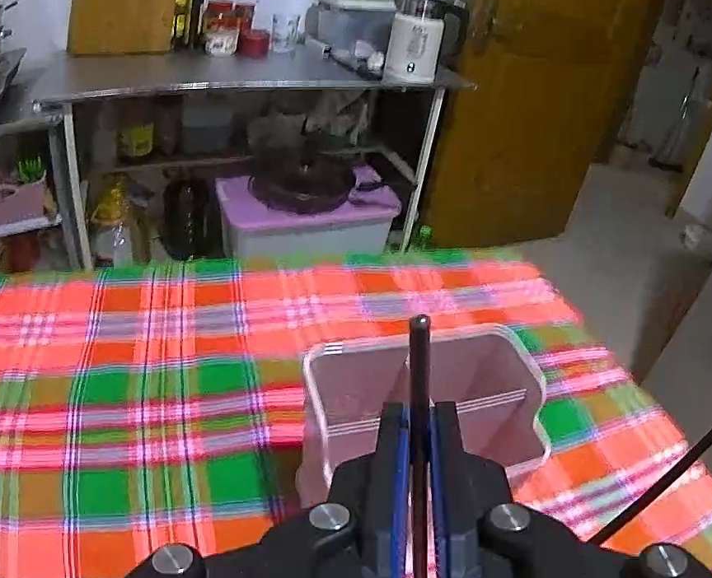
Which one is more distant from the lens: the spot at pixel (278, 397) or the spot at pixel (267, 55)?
spot at pixel (267, 55)
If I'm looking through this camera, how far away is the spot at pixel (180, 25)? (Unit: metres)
1.30
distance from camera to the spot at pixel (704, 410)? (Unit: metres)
1.08
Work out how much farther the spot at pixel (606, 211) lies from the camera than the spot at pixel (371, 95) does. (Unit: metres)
0.89
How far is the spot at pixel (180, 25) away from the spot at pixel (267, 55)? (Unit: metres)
0.30
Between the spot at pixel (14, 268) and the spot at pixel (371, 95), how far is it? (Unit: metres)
1.32
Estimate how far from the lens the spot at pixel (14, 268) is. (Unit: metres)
1.30
